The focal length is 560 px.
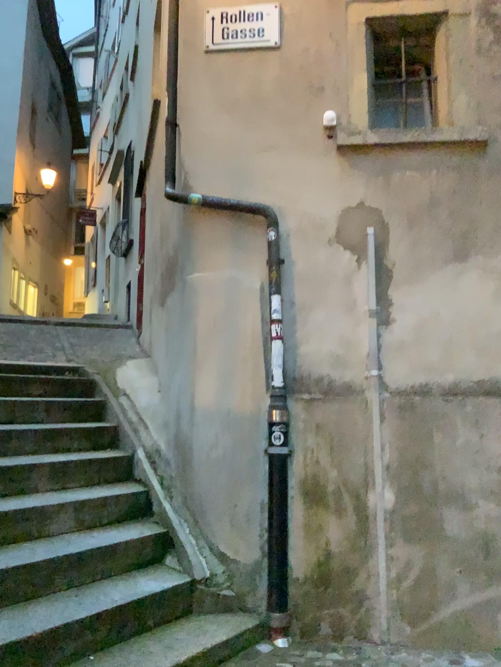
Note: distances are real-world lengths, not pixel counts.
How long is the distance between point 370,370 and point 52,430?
2.27m

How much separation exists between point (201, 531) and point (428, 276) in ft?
6.63

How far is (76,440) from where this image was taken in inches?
155

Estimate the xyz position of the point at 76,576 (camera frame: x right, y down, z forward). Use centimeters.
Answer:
(-86, 124, 276)

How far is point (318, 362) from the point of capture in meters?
3.26

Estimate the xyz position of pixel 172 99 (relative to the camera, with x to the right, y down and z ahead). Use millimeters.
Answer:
(-520, -1532, 3736)

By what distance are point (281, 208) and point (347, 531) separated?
1.93 metres

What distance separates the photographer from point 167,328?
3.68 m

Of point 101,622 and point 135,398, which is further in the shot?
point 135,398

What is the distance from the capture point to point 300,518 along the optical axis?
3025 millimetres

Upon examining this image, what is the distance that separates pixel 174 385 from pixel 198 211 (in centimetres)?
113

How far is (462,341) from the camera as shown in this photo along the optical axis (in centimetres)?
320

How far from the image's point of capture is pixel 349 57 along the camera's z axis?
3545mm

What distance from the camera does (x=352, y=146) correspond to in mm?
3469

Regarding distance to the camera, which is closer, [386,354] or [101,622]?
[101,622]

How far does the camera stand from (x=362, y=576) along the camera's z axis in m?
2.92

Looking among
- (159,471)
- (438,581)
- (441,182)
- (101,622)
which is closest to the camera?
(101,622)

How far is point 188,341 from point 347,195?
134cm

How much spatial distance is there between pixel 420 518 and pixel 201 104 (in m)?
2.86

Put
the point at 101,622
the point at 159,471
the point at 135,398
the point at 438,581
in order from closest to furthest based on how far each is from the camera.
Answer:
the point at 101,622 < the point at 438,581 < the point at 159,471 < the point at 135,398

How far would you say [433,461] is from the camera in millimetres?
3029

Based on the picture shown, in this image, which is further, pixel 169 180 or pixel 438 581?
pixel 169 180

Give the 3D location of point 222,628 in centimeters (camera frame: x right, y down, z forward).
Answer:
(-14, 148, 273)
